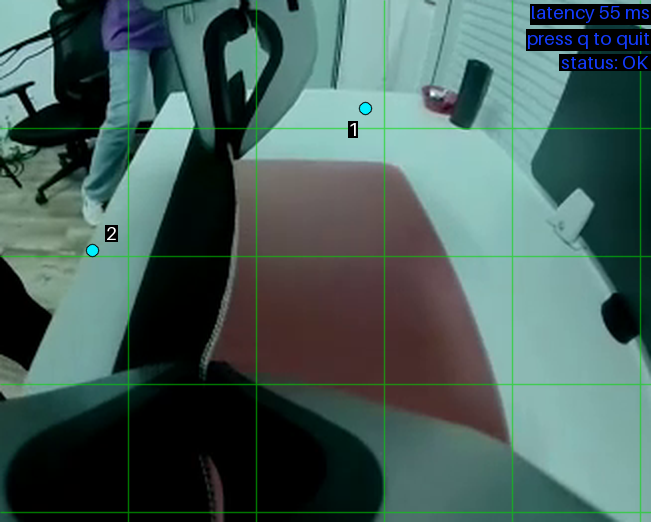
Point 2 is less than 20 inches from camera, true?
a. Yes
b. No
a
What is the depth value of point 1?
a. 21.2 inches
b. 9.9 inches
a
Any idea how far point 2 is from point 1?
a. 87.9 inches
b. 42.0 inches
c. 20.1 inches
c
